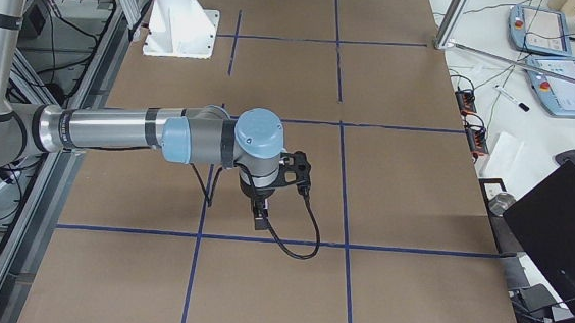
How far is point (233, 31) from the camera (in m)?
1.50
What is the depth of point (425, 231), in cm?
103.1
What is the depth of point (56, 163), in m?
2.02
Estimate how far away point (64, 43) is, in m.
2.50
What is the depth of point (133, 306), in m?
0.92
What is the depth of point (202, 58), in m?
1.41
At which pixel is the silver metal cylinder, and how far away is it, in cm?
(498, 205), 108.0 cm
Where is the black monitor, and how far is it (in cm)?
(557, 219), 82.3 cm
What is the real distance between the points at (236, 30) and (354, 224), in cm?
89.1
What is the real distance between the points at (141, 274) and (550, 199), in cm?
98.1
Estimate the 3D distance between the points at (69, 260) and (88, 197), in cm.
18.0
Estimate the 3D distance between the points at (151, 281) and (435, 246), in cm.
74.9
